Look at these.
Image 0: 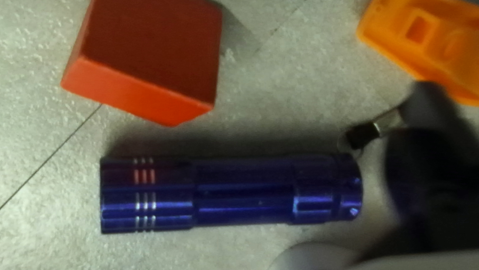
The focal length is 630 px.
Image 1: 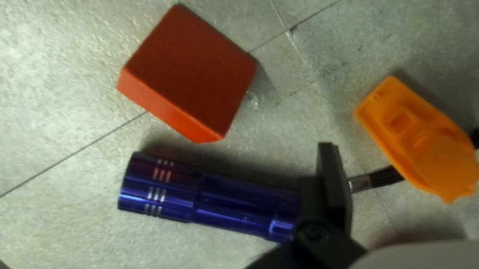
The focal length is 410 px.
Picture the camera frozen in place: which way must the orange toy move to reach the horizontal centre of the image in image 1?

Left

